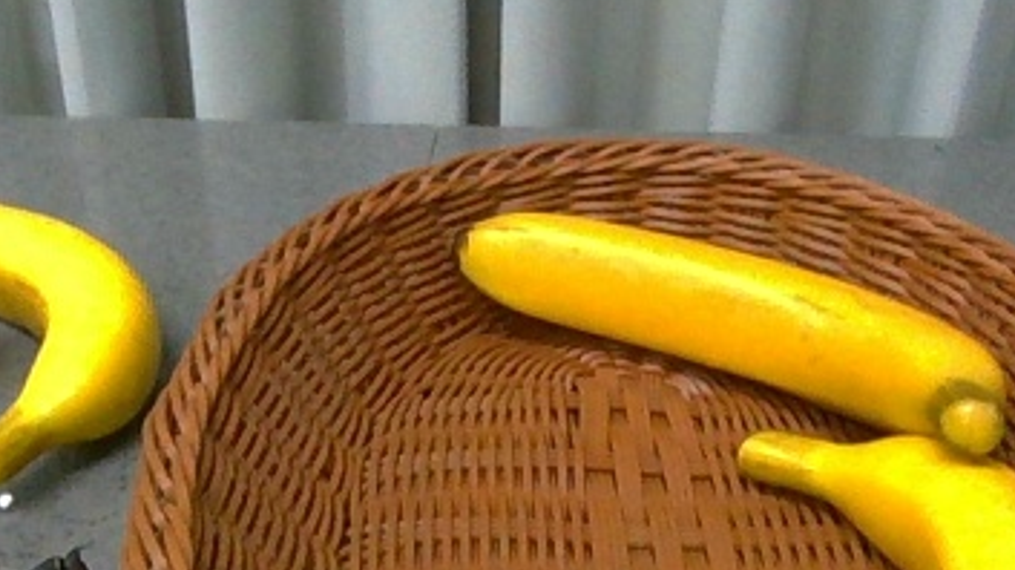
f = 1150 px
### Is it false that the long banana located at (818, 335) sits left of the photo's centre?
yes

### Would a gripper nudging the long banana straight to the image's vertical midline push it left or right?
left

